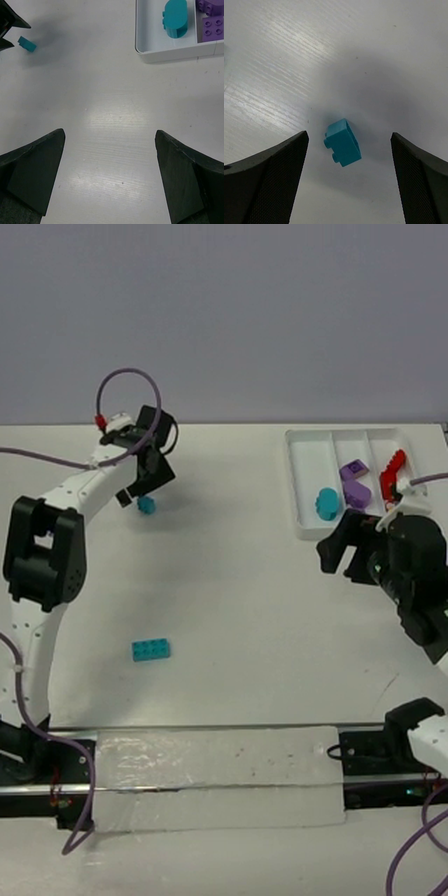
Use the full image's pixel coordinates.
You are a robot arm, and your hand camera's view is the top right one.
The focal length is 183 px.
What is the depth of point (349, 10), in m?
0.16
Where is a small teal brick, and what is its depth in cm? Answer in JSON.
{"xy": [343, 142], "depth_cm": 15.5}
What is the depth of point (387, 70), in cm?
17.1
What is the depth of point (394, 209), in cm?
21.0
